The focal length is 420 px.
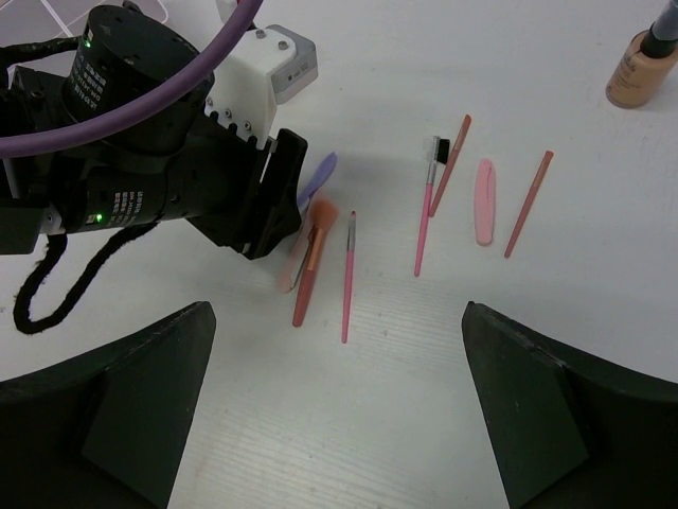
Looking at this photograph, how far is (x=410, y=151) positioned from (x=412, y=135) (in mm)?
17

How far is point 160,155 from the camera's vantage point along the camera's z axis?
8.28 inches

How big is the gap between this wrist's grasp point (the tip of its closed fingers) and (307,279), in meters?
0.22

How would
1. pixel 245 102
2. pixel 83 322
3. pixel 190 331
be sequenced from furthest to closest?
pixel 83 322
pixel 245 102
pixel 190 331

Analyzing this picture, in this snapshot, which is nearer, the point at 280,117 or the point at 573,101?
the point at 573,101

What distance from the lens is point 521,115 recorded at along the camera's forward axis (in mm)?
378

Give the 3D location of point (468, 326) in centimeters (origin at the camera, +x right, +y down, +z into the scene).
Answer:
(4.5, 2.5, 14.2)

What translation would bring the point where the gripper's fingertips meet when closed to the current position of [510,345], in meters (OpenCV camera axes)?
(0.045, 0.003, -0.043)

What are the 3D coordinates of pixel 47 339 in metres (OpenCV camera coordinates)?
(-0.295, 0.089, 0.423)

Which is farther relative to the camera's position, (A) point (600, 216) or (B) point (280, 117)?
(B) point (280, 117)

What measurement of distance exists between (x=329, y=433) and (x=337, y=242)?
0.16m

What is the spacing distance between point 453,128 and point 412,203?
0.08 m

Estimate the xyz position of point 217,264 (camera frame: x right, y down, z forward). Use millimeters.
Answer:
(-114, 11, 403)

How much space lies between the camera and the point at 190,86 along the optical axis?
165 millimetres

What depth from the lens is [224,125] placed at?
0.28m

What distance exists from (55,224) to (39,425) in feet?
0.56

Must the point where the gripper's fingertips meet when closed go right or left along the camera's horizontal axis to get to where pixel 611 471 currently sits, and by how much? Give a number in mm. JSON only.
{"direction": "right", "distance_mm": 44}

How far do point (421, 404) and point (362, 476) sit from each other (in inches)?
2.78

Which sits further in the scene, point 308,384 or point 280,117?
point 280,117

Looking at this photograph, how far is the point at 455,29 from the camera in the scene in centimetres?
42.3

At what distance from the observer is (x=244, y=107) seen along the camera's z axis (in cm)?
26.5

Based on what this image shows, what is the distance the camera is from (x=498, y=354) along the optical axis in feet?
0.37

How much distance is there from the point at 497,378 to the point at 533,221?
0.27 metres

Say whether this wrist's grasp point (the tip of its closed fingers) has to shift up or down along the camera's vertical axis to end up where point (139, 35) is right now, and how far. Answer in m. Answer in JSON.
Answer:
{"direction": "up", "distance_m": 0.116}

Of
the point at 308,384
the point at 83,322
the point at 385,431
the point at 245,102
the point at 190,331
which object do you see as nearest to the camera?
the point at 190,331

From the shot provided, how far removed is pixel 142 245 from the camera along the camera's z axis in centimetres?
43.1

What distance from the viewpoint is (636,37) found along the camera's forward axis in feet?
1.05
